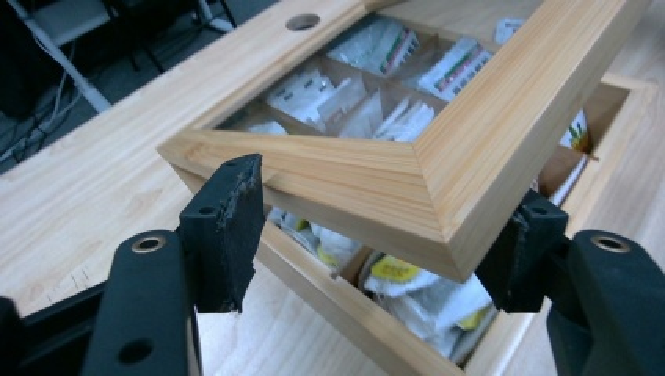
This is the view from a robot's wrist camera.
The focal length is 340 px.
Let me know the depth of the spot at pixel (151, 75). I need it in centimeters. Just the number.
175.4

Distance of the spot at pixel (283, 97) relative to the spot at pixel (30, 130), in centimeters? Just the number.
193.5

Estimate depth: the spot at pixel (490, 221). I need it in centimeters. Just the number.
7.6

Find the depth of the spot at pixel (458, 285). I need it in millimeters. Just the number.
169

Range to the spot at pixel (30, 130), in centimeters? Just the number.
160.0

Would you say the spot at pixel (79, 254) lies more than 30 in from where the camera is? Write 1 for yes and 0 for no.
0

